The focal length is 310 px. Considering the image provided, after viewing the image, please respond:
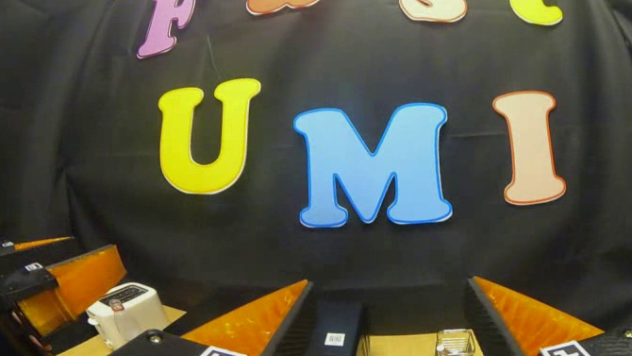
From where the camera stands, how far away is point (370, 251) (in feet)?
2.151

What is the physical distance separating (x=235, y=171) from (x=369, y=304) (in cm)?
47.9

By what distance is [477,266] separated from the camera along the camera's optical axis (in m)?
0.601

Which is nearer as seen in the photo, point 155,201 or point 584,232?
point 584,232

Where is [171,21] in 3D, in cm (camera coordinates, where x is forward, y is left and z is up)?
(74.6, 49.3, 52.5)

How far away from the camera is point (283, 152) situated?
2.243ft

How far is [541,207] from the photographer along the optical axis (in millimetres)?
554

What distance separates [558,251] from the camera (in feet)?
1.789

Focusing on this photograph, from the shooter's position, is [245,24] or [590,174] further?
[245,24]

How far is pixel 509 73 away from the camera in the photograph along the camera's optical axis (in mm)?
555

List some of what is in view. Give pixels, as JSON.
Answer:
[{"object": "small wire holder", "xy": [457, 351]}, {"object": "toaster", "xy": [124, 312]}]

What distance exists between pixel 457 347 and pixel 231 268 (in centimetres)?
56.9

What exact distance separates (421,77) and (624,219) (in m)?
0.709

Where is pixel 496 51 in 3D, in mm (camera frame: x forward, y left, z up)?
(559, -413, 341)

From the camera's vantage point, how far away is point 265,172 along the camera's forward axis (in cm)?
69.6

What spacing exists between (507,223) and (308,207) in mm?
458

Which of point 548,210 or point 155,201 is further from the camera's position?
point 155,201

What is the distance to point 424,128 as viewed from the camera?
0.610 m
